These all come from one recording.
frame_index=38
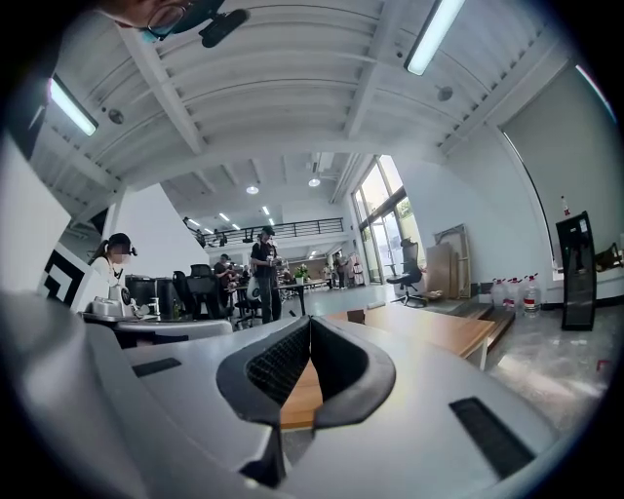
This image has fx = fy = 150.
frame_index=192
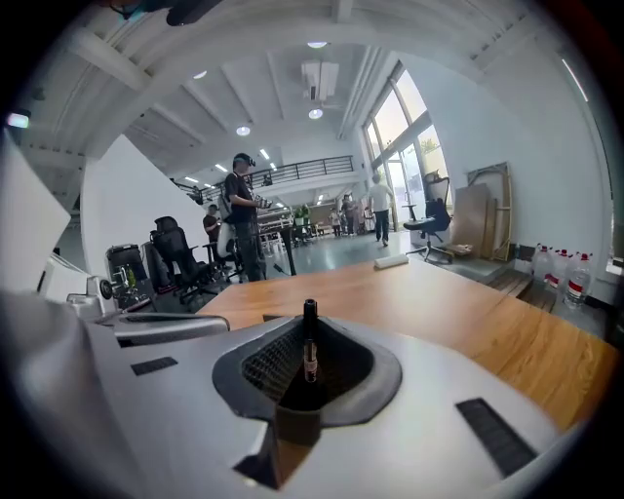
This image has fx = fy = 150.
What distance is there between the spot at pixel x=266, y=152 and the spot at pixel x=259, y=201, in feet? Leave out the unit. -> 18.4
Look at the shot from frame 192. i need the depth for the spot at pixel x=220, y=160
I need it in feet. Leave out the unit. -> 18.0
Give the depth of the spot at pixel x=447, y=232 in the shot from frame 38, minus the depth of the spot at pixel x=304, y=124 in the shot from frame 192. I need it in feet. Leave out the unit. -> -10.0
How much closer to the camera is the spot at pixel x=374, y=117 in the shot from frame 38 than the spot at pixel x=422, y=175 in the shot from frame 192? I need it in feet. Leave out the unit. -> 4.1
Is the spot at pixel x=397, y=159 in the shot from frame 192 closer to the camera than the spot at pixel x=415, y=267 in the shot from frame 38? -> no
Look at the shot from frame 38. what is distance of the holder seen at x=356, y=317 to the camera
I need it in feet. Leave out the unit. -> 2.2
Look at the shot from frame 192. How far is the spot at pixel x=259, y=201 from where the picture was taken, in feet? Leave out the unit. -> 5.3
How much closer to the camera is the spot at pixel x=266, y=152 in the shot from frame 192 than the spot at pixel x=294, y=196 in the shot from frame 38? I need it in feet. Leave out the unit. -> 4.8
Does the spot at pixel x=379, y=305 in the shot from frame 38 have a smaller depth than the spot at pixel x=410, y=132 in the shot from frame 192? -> yes
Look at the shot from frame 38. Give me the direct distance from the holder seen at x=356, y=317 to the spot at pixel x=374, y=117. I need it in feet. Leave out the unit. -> 7.3
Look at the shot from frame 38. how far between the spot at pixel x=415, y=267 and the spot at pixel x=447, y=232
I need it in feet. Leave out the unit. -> 3.1
